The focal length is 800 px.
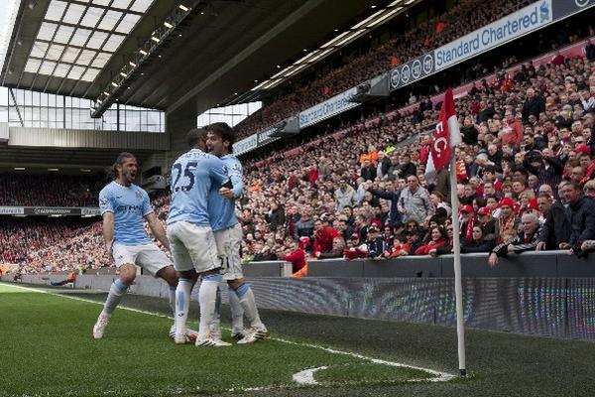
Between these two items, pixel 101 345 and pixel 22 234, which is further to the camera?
pixel 22 234

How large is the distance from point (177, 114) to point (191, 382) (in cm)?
5661

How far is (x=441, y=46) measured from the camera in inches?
1107

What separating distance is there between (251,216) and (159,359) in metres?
20.9

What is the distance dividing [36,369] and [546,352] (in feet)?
14.5

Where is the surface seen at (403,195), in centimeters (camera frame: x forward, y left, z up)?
(1561, -206, 7)

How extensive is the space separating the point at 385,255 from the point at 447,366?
6.68 meters

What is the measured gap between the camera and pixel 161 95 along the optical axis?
56.7 m

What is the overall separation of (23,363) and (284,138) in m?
37.5

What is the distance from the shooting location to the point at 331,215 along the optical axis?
66.0ft

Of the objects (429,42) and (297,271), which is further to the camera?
(429,42)

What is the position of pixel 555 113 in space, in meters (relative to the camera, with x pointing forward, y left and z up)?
(15.16, -4.89, 1.60)

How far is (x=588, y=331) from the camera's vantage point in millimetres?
8289

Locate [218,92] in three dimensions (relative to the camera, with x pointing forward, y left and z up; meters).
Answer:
(52.59, 5.17, 6.93)

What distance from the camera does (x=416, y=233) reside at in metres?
13.5

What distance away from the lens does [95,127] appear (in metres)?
61.6

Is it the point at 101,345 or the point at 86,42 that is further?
the point at 86,42

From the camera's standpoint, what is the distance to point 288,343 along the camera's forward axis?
26.3 feet

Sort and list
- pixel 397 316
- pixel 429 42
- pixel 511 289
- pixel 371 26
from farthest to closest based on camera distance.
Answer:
pixel 371 26 → pixel 429 42 → pixel 397 316 → pixel 511 289

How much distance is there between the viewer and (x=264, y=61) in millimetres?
44500

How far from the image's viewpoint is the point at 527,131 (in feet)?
48.2

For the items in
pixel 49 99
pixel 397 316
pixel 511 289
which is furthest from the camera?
pixel 49 99

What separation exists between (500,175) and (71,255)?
47.1 meters
